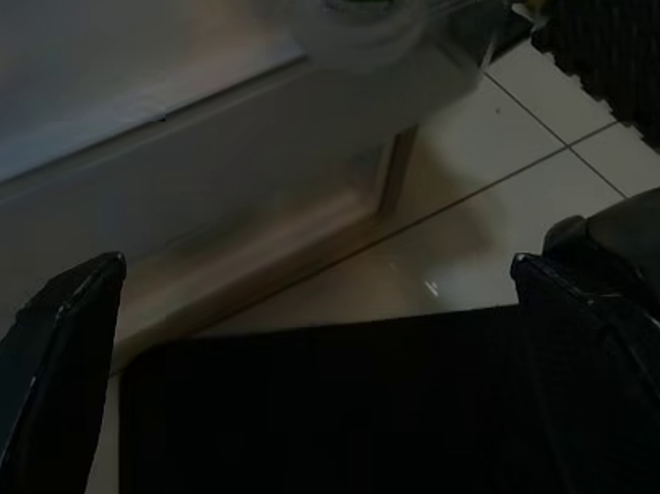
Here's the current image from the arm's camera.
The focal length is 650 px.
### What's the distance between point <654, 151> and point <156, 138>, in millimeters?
Roughly 742 mm

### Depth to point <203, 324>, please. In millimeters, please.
Roughly 678 mm

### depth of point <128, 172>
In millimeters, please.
Roughly 348 mm

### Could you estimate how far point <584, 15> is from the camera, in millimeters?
Roughly 905 mm

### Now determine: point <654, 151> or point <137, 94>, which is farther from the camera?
Point <654, 151>

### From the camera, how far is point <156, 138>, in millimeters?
Roughly 343 mm

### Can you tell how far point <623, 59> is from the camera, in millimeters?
Roughly 879 mm

